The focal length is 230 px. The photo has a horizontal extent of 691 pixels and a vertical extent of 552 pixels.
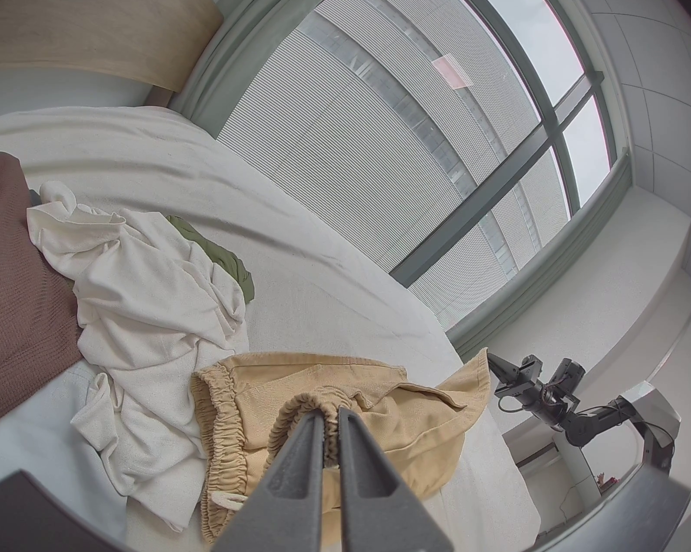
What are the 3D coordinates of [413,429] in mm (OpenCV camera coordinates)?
(41, 88, 110)

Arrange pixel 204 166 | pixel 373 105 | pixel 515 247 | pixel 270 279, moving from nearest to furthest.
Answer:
pixel 270 279
pixel 204 166
pixel 373 105
pixel 515 247

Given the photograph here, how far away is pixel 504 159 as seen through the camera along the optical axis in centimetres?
123.7

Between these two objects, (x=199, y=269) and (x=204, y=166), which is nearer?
(x=199, y=269)

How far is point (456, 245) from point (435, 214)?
0.807ft

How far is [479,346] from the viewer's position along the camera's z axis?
1.772m

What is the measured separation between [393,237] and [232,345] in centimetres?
128.3

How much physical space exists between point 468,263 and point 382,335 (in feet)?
4.019

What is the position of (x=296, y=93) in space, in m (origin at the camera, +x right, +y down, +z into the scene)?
(-0.210, -0.864, 0.881)

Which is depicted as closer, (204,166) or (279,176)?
(204,166)

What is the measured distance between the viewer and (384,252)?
142.8 centimetres

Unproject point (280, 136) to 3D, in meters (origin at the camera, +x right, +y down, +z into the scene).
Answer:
(-0.301, -0.678, 0.964)

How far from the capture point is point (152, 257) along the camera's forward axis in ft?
0.564

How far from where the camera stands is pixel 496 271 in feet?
5.177

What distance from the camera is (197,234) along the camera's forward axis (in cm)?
28.8

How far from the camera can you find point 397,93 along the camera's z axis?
0.961 m

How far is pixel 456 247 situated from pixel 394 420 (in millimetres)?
1503

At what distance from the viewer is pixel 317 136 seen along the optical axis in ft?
3.294

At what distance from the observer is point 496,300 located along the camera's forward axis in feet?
5.117

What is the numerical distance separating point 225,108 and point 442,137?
3.648 ft

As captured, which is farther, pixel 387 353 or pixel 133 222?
pixel 387 353

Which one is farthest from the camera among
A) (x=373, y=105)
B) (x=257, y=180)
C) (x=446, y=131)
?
(x=446, y=131)

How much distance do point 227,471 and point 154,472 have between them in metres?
0.050
